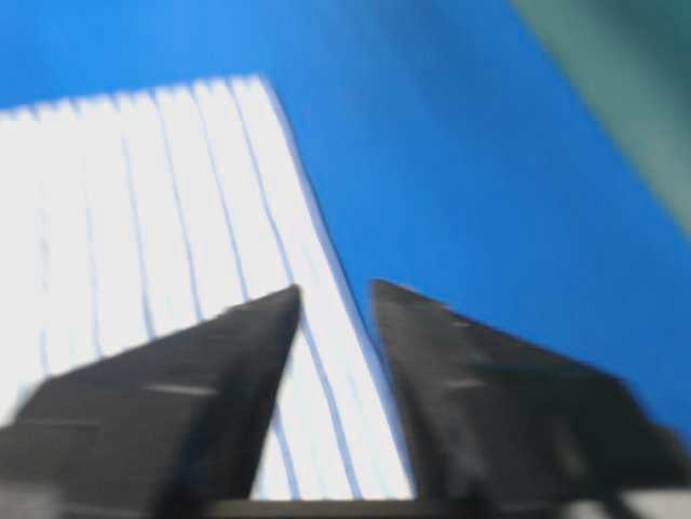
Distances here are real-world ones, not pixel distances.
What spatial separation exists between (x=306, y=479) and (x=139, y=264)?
151 mm

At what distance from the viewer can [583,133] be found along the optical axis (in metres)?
0.451

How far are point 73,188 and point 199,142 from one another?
0.079 meters

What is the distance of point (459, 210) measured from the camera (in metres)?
0.408

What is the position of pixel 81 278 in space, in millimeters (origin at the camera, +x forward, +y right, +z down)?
(373, -138, 5)

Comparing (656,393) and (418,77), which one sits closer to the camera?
(656,393)

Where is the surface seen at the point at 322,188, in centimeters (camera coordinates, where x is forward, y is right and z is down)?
(42.2, -1.1, -4.9)

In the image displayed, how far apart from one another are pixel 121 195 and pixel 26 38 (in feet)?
0.643

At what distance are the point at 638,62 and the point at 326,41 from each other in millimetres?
222

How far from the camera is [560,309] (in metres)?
0.362

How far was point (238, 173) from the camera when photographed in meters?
0.418

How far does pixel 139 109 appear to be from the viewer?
457 millimetres

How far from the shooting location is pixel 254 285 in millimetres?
365

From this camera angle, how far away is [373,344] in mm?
346

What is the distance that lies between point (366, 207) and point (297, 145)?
6.8 centimetres

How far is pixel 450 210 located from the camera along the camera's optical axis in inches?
16.08

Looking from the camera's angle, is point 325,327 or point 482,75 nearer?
point 325,327

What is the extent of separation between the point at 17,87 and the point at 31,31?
64mm

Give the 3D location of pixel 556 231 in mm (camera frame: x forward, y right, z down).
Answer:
(397, 122, -21)

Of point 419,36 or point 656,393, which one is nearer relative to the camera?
point 656,393

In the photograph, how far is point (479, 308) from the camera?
14.30 inches
